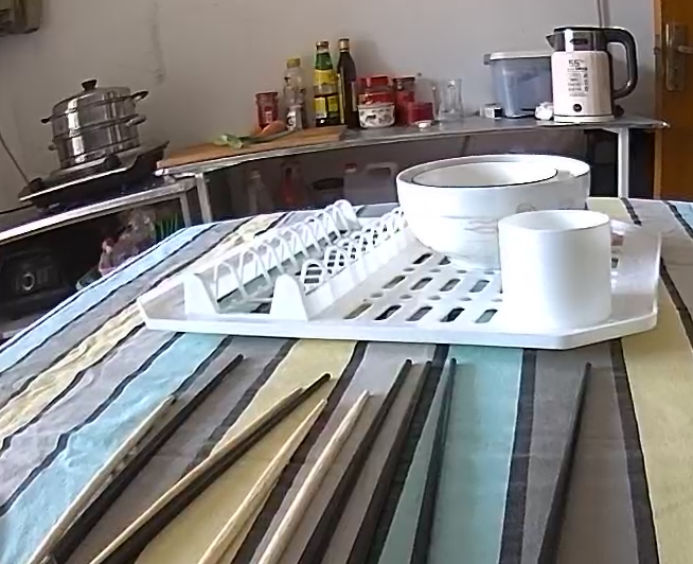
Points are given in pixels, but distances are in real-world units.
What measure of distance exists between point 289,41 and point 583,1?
0.858m

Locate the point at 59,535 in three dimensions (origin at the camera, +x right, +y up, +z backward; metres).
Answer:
(-0.137, -0.106, -0.264)

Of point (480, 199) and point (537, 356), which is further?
point (480, 199)

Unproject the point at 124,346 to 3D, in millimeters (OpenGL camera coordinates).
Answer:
(-172, -42, -485)

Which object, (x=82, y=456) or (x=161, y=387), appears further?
(x=161, y=387)

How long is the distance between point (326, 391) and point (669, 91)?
4.919 feet

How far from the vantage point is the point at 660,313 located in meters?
0.402

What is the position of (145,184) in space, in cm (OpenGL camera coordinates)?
(-48.4, 25.0, -152.3)

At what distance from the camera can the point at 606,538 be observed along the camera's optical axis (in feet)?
0.701

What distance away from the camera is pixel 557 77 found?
1463mm

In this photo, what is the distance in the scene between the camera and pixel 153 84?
1.889 meters

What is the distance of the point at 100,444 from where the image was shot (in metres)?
0.342

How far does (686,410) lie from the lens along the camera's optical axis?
28.6cm

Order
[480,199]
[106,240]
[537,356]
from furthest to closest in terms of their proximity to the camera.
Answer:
1. [106,240]
2. [480,199]
3. [537,356]

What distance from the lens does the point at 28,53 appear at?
72.61 inches

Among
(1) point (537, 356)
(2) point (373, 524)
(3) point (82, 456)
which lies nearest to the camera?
(2) point (373, 524)

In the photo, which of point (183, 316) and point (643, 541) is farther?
point (183, 316)

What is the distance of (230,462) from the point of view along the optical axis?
301 millimetres

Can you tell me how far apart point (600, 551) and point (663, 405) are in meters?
0.116

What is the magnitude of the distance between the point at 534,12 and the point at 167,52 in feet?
3.508

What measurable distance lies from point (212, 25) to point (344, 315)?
65.33 inches

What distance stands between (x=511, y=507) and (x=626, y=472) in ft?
0.183

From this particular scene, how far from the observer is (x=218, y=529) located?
0.256 metres
